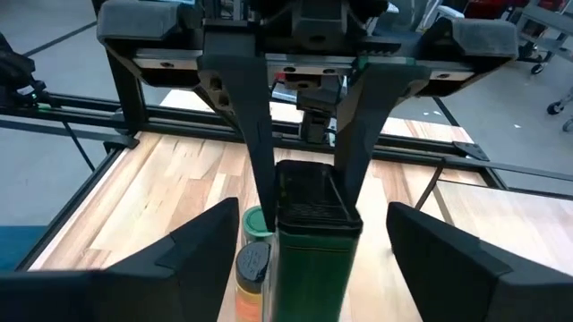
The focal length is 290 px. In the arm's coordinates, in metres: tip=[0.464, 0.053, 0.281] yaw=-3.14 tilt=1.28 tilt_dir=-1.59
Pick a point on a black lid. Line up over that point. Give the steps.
Black lid: pixel (252, 263)
Spot straight below the gripper: (315, 212)
Offset right in the picture ≈ -0.030 m
Offset up in the picture ≈ 0.088 m, after correcting for the viewing angle (in raw pixels, the point is below the landing spot)
Picture right, in the arm's axes = (cos(yaw), sin(yaw)) = (cos(-3.14), sin(-3.14)) = (-1.000, -0.002)
Picture up, in the arm's axes = (-sin(yaw), cos(yaw)) = (0.002, -1.000)
Move = offset right × picture right + offset up × picture up = -0.030 × (-1.000, -0.002) + 0.088 × (0.002, -1.000) = (0.030, -0.088) m
New position = tip + move = (0.464, 0.053) + (0.030, -0.088) = (0.494, -0.035) m
Length of the move = √(0.030² + (-0.088)²) = 0.093 m
Lined up before moving (within 0.02 m)? 0.093 ≥ 0.02, so no
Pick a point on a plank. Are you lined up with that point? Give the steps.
Plank: pixel (522, 222)
Spot straight below the gripper: (315, 212)
Offset right in the picture ≈ 0.260 m
Offset up in the picture ≈ 0.138 m, after correcting for the viewing angle (in raw pixels, the point is below the landing spot)
Picture right, in the arm's axes = (cos(yaw), sin(yaw)) = (cos(-3.14), sin(-3.14)) = (-1.000, -0.002)
Picture up, in the arm's axes = (-sin(yaw), cos(yaw)) = (0.002, -1.000)
Move = offset right × picture right + offset up × picture up = 0.260 × (-1.000, -0.002) + 0.138 × (0.002, -1.000) = (-0.260, -0.139) m
New position = tip + move = (0.464, 0.053) + (-0.260, -0.139) = (0.204, -0.086) m
Length of the move = √((-0.260)² + (-0.139)²) = 0.295 m
Lined up (within 0.02 m)? 0.295 ≥ 0.02, so no
